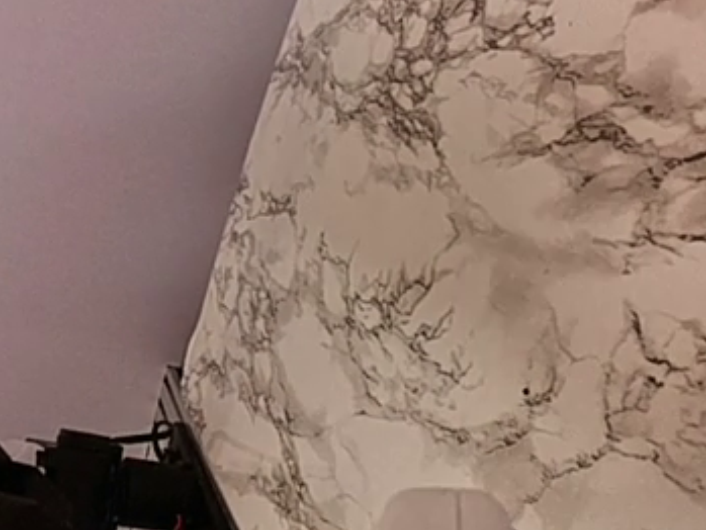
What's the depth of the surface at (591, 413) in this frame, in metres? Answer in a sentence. The distance from the camera to the surface at (591, 413) is 0.227 m.
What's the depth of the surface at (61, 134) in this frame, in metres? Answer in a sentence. The distance from the camera to the surface at (61, 134) is 0.666 m.
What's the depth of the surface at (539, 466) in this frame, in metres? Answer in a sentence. The distance from the camera to the surface at (539, 466) is 0.243 m.
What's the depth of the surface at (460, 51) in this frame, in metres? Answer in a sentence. The distance from the camera to the surface at (460, 51) is 0.360 m.
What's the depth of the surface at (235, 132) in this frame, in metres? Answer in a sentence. The distance from the camera to the surface at (235, 132) is 0.732 m.
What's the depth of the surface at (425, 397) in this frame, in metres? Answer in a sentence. The distance from the camera to the surface at (425, 397) is 0.318 m.
